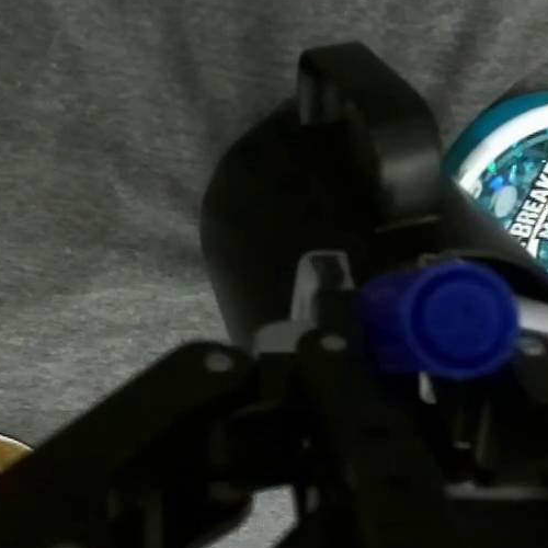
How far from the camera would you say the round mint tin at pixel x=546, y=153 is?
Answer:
Depth: 28.1 centimeters.
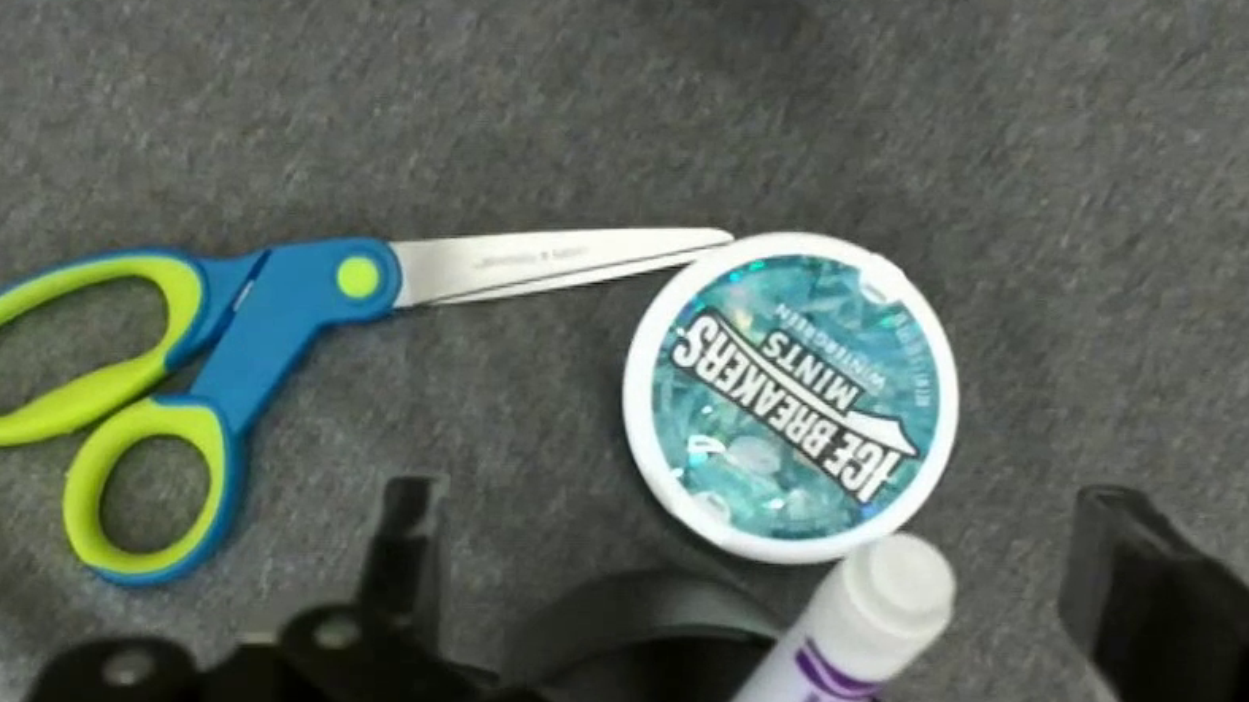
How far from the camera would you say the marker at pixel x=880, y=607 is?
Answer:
Depth: 14.8 centimeters.
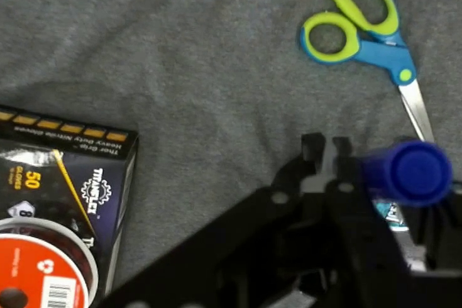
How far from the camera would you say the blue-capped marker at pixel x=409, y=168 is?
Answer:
Depth: 12.9 centimeters.
